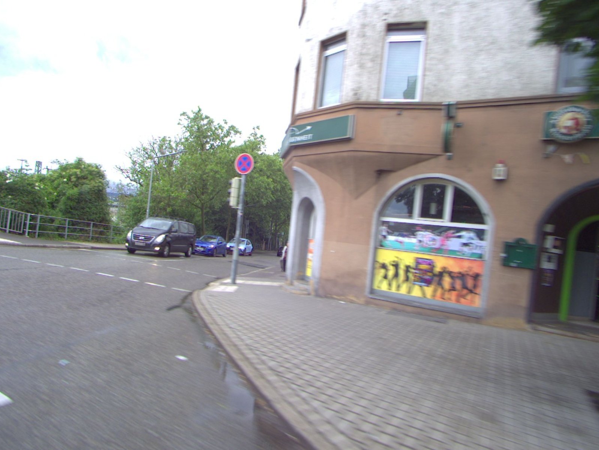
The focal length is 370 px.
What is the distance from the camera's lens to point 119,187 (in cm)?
3772

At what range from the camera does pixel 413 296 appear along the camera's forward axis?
27.7ft

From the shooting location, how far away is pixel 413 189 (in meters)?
8.60

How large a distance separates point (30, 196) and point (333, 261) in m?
15.3

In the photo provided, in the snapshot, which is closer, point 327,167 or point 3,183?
point 327,167

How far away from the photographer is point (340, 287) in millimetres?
9056

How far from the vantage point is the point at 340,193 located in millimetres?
9215

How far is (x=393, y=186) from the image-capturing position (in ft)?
28.3

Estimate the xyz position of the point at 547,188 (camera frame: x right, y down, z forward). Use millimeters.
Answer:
(4679, -666, 7298)

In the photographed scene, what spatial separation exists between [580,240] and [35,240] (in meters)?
18.5

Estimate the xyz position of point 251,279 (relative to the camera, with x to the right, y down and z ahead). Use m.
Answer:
(-1.66, 1.80, 12.48)

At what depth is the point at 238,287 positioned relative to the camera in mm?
10173

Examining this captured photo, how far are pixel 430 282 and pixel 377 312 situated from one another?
1357 mm

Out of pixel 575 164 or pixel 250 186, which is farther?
pixel 250 186

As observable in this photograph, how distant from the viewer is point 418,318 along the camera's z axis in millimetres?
7635

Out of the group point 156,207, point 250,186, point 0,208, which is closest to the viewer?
point 0,208

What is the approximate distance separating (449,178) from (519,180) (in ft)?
4.14

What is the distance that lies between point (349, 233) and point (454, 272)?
2.43 metres

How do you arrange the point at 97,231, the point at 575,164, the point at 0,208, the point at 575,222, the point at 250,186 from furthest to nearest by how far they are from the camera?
the point at 250,186
the point at 97,231
the point at 0,208
the point at 575,222
the point at 575,164

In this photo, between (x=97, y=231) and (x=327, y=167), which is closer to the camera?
(x=327, y=167)

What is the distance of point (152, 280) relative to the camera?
31.8 ft

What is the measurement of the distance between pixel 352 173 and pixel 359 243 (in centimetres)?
160

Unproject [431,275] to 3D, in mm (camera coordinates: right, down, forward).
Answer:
(2901, 1059, 8285)
